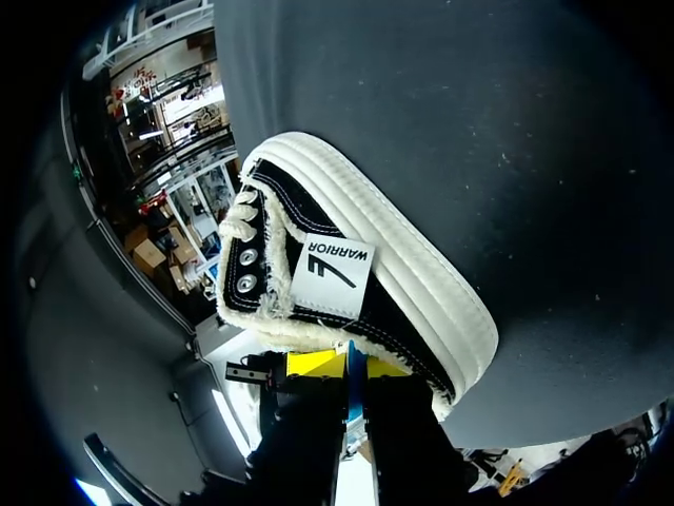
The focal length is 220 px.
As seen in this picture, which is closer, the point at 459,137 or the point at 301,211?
the point at 459,137

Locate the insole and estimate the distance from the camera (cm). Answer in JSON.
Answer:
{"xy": [357, 393], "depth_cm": 8.5}

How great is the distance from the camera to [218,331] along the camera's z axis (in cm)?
318.3

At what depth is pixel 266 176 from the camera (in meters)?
0.135

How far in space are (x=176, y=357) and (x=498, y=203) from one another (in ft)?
13.352

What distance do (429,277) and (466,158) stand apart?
0.053 m

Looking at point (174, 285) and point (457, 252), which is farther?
point (174, 285)

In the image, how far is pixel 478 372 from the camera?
0.087 m

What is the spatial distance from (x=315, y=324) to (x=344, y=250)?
3.4 centimetres

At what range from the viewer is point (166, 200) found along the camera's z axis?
170.3 cm

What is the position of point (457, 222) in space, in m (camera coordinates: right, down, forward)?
(0.047, -0.020, 0.089)

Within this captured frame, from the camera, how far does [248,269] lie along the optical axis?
10.6 cm

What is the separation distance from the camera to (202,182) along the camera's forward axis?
6.594 feet

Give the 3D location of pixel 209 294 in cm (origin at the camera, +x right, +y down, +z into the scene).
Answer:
(-214.9, 39.9, 283.7)

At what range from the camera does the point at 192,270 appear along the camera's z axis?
2.299 meters

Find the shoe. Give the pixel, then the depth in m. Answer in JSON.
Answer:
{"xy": [363, 269], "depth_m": 0.093}

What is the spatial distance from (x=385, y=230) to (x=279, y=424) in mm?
93

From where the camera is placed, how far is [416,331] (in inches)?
3.47

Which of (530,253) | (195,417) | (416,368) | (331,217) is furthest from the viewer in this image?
(195,417)
